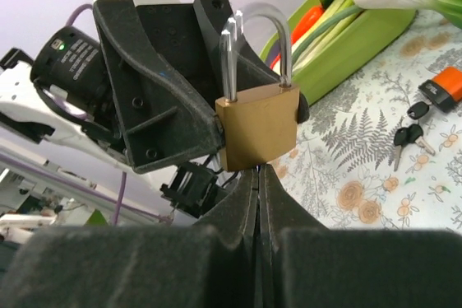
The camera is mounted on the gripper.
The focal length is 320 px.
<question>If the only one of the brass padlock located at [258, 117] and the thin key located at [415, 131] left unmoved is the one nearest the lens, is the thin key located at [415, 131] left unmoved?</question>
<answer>No</answer>
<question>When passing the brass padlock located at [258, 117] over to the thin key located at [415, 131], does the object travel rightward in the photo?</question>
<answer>Yes</answer>
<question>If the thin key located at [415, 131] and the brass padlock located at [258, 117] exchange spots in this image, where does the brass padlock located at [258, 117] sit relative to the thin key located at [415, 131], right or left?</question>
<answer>Right</answer>
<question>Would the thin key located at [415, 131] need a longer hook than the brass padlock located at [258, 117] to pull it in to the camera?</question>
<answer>Yes</answer>
